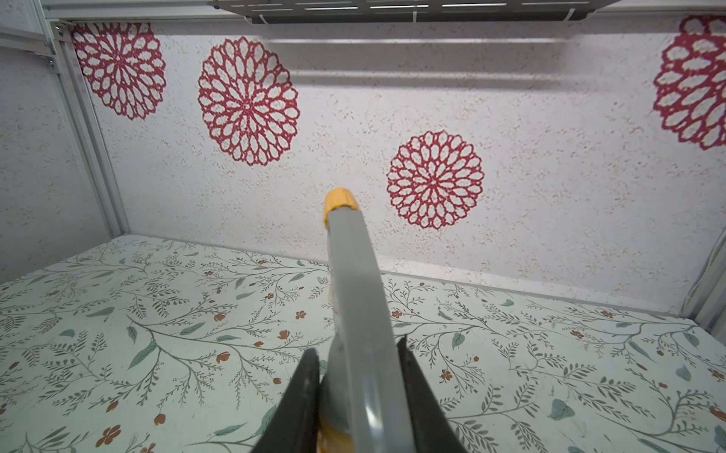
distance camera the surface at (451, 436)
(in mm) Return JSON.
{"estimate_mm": 60}
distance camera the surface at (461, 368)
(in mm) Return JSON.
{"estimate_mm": 314}
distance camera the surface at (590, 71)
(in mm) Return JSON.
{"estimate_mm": 366}
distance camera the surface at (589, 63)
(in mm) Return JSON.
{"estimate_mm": 363}
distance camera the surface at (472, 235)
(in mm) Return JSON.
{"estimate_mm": 483}
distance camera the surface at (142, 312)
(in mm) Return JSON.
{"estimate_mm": 379}
